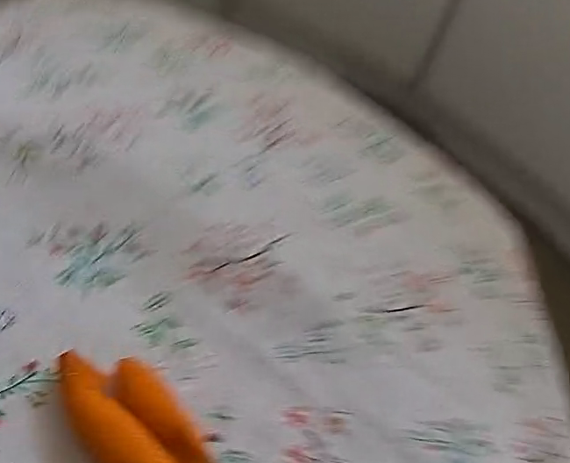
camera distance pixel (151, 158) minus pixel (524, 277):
-0.055 meters
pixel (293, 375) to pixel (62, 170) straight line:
0.163 meters
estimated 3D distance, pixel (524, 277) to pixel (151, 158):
0.255 meters
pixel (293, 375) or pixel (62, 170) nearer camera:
pixel (293, 375)
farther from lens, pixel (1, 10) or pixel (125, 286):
pixel (1, 10)
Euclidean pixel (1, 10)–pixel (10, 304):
0.330 meters
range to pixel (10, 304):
0.218 meters
